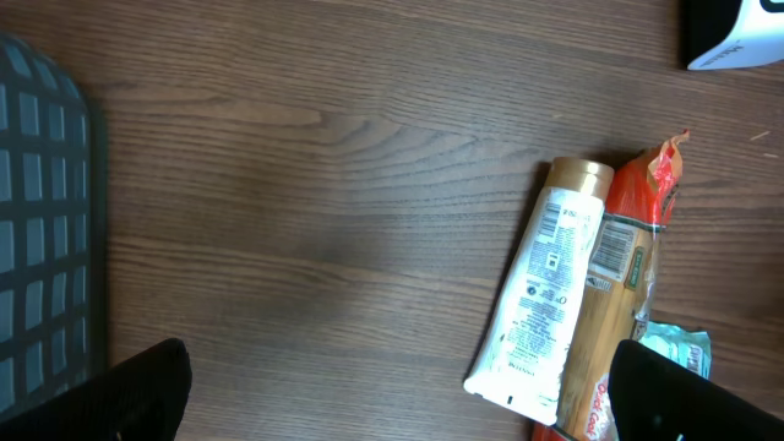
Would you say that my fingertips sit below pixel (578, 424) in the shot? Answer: no
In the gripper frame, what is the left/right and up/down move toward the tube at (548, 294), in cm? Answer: 12.3 cm to the right; 11.9 cm down
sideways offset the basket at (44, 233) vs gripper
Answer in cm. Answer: 20.4 cm to the left
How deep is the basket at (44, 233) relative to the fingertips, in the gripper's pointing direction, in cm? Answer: around 13.3 cm
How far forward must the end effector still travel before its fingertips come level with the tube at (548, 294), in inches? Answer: around 7.4 in
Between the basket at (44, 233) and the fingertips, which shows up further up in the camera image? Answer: the basket at (44, 233)
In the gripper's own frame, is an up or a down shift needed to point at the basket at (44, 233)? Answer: down
